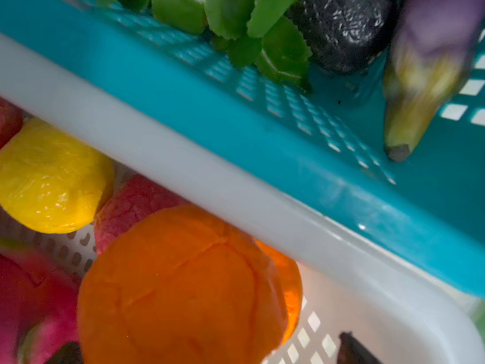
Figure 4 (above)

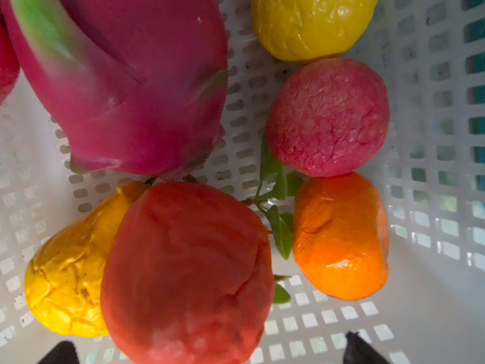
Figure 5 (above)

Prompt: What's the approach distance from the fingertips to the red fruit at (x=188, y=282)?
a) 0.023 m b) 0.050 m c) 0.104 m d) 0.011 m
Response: d

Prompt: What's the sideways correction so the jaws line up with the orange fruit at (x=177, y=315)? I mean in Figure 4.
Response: 0.006 m to the left

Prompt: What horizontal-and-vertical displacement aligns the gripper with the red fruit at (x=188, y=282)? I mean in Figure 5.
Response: 0.004 m to the left; 0.017 m up

